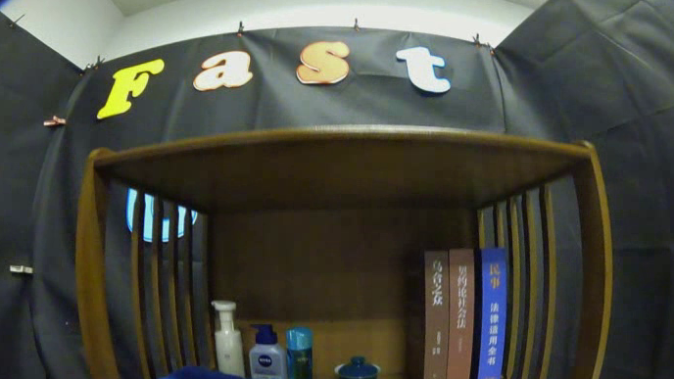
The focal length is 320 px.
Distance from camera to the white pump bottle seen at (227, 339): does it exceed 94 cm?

no

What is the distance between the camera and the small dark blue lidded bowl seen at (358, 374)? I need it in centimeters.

40.7 cm

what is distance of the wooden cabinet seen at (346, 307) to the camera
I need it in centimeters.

55.9 cm

